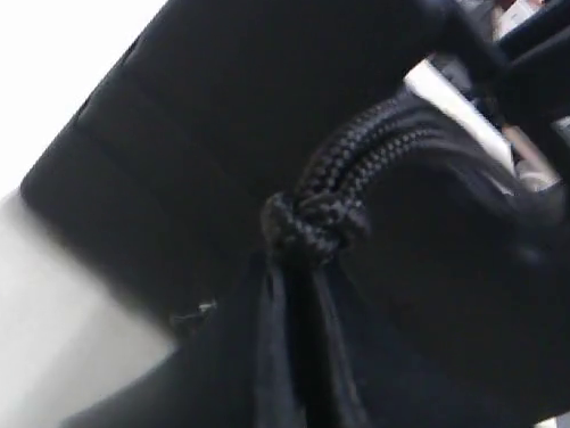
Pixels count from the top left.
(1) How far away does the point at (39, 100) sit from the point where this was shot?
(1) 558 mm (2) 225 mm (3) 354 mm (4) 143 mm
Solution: (3)
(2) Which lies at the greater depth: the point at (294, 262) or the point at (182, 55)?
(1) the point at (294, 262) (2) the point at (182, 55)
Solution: (2)
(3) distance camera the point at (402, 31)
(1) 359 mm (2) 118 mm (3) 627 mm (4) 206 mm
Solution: (4)
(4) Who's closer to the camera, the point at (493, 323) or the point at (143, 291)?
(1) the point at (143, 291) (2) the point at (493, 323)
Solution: (2)
